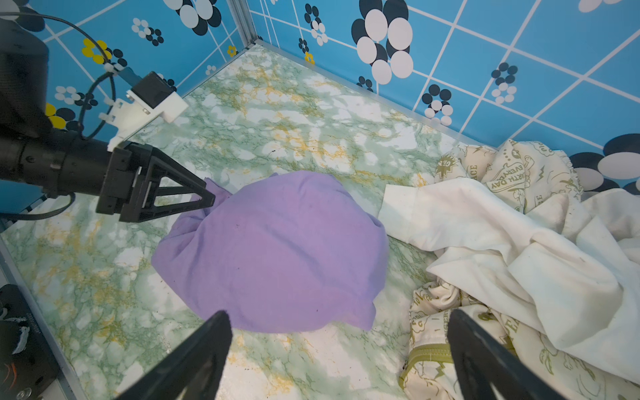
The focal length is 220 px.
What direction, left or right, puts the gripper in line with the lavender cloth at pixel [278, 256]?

left

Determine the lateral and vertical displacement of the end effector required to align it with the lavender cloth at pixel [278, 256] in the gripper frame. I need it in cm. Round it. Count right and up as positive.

(-8, -13)

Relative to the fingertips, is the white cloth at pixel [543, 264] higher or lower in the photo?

higher

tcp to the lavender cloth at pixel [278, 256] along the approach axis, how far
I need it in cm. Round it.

19

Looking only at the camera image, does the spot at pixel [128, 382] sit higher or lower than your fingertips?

lower

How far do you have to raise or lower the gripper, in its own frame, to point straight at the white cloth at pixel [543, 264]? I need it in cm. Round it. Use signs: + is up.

-9

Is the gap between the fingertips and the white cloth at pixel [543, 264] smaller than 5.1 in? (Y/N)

N

